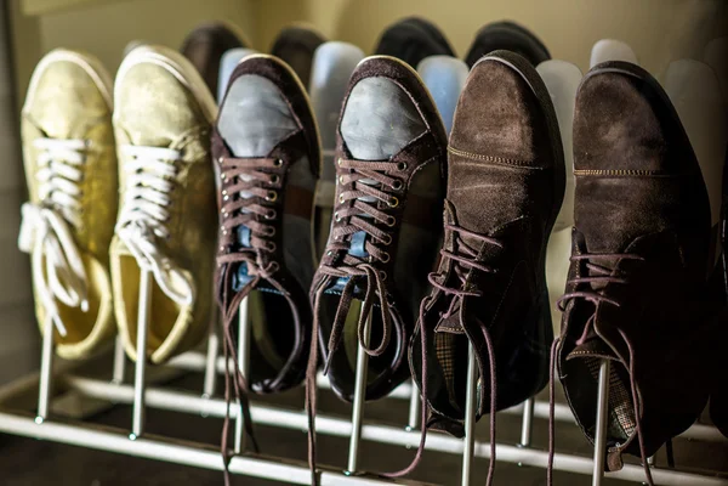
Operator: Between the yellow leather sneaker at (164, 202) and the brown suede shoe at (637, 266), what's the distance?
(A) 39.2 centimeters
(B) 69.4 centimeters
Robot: A
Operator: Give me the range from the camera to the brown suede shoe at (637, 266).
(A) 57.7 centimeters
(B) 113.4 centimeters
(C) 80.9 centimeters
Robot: C
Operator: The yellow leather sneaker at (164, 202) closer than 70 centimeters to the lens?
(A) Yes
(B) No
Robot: B
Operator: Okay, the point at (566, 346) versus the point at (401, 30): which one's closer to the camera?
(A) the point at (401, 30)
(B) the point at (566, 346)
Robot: B
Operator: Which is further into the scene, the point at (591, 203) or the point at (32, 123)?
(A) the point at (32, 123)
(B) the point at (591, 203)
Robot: A
